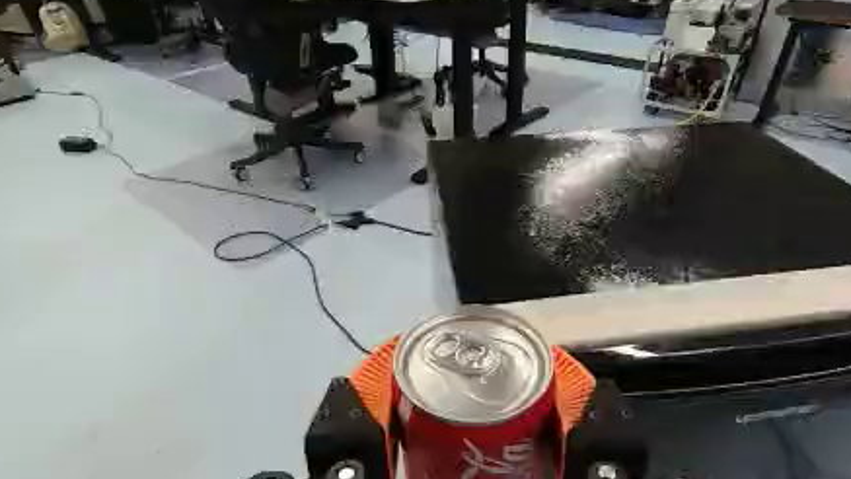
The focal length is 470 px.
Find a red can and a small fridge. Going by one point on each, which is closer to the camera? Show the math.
Red can: pixel (476, 372), depth ≈ 16.1 cm
Small fridge: pixel (791, 335), depth ≈ 35.3 cm
Comparison: 16.1 < 35.3
Closer: red can
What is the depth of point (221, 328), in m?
1.435
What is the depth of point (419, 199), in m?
2.091
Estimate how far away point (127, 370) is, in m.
1.297
